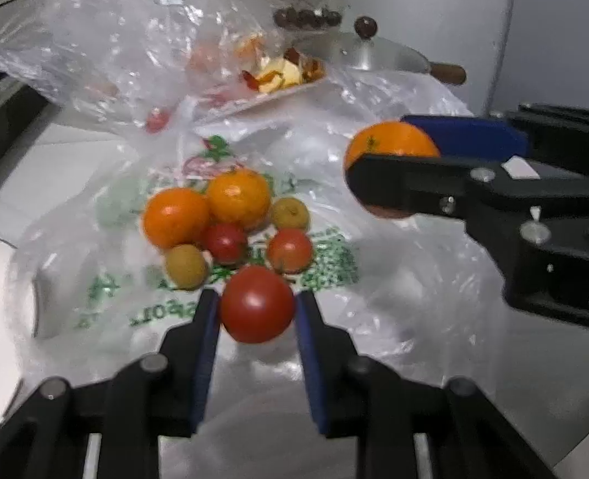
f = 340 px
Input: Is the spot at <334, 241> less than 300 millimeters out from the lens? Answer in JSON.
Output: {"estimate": true}
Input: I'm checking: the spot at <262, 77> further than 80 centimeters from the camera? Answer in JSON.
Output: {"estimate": false}
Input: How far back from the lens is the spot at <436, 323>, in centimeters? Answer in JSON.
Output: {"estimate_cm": 18.9}
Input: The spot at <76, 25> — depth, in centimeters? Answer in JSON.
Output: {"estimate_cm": 22.2}
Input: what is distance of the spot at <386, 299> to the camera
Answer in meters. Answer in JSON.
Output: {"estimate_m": 0.202}
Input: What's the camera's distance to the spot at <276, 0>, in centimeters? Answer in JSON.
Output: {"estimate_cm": 43.4}
